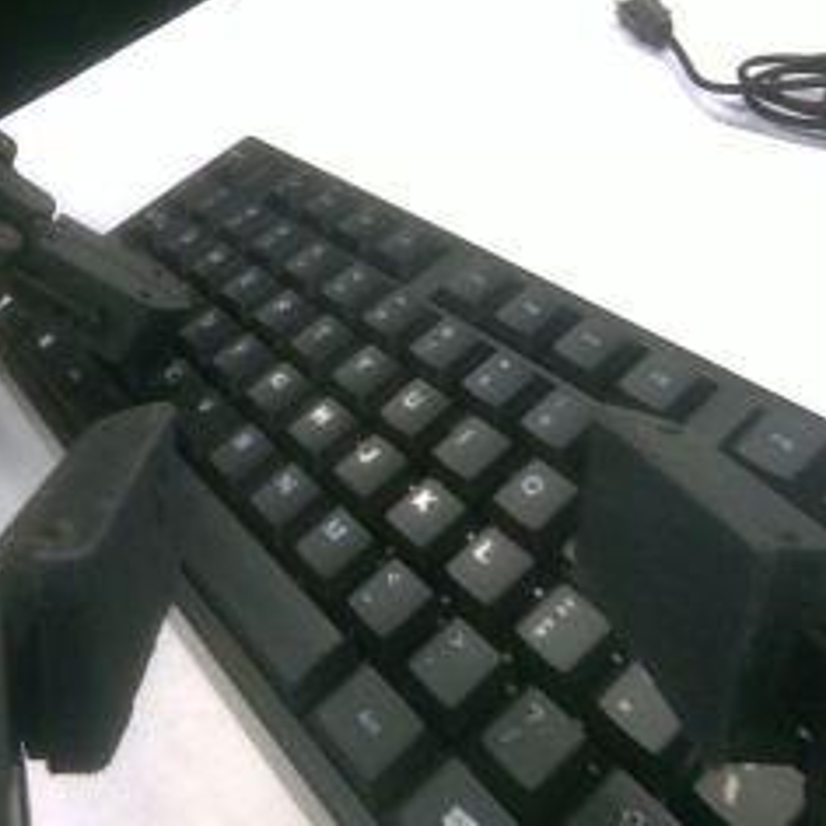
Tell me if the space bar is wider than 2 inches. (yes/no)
No
